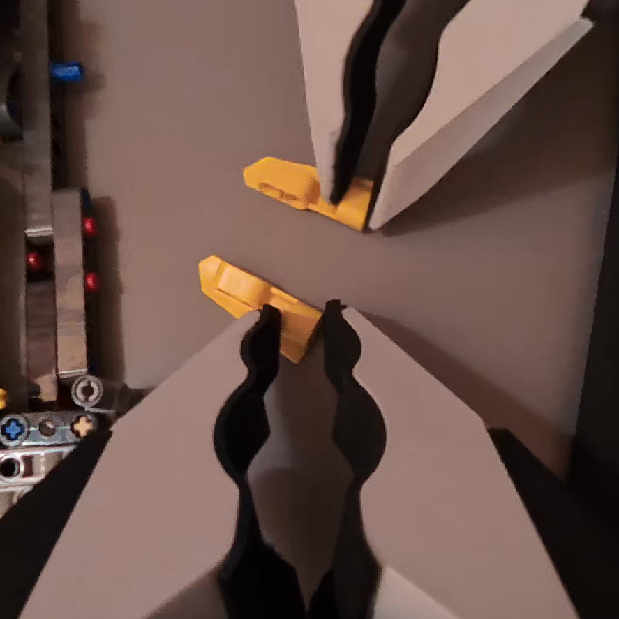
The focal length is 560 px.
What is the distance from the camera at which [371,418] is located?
9.8 cm

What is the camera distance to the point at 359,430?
0.101 meters

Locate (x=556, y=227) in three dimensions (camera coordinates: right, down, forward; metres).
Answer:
(0.068, -0.021, 0.158)

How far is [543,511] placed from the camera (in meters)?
0.078

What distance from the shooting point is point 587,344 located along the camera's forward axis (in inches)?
5.87

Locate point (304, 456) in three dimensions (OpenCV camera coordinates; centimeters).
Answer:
(-0.1, 4.0, 14.5)

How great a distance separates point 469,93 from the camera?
0.121 meters

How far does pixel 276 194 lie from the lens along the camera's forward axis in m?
0.163

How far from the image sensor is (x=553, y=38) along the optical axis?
111 millimetres

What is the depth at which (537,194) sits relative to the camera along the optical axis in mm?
161

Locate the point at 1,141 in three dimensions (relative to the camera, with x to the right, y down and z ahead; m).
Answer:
(-0.087, -0.045, 0.165)

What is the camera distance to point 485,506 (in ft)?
0.258
